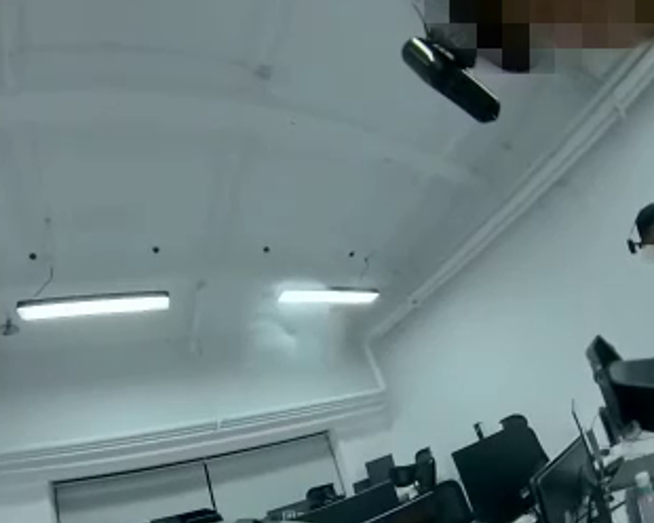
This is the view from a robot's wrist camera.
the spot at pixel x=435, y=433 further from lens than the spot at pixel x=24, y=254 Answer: Yes.
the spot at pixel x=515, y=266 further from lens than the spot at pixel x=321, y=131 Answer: Yes.
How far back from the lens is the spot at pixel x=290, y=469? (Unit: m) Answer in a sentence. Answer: The depth is 3.57 m.
